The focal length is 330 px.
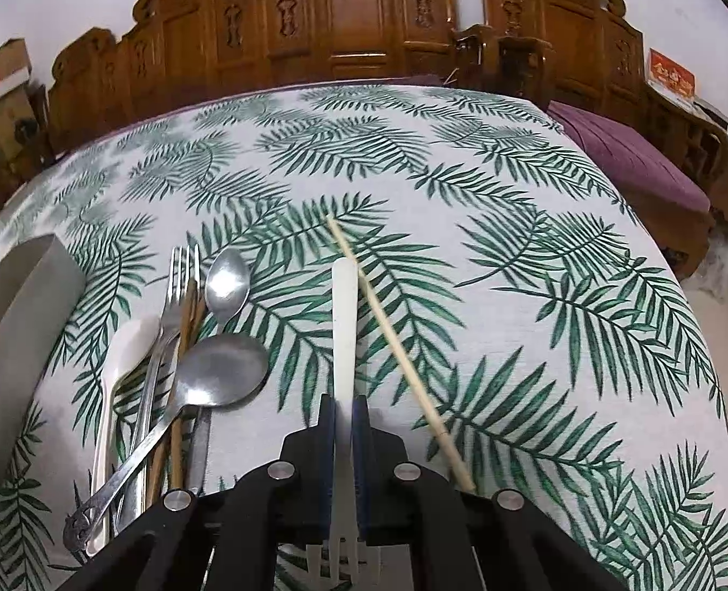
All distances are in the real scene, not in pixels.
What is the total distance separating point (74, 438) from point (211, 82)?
1384 millimetres

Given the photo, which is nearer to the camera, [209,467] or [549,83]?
[209,467]

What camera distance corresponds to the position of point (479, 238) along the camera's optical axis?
0.712ft

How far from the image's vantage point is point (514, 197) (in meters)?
0.254

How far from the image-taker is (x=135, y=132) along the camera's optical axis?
543 mm

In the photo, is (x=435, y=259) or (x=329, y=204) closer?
(x=435, y=259)

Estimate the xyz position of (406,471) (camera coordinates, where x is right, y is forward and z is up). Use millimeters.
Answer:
(12, 77, -45)

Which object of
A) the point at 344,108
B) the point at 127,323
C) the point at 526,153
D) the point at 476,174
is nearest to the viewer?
the point at 127,323

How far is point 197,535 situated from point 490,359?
0.146 m

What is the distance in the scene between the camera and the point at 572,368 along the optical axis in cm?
15.0

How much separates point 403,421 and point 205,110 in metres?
0.668

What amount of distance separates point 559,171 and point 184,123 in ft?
1.966

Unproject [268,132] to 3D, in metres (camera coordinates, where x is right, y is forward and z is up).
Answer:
(-0.118, 0.378, 0.211)

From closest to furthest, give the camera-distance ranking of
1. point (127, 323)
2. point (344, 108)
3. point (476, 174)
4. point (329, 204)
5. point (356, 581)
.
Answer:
point (356, 581)
point (127, 323)
point (329, 204)
point (476, 174)
point (344, 108)

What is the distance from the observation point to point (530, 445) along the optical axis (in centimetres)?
12.5

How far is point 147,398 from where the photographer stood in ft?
0.471

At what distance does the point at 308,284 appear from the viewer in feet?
0.640

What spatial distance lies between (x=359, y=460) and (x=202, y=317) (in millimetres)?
139

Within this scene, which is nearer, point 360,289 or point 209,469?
point 209,469

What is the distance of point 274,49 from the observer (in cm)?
96.2

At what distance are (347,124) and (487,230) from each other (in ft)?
0.815

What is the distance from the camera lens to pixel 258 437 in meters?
0.135

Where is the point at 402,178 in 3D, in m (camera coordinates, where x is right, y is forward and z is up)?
(0.034, 0.273, 0.101)
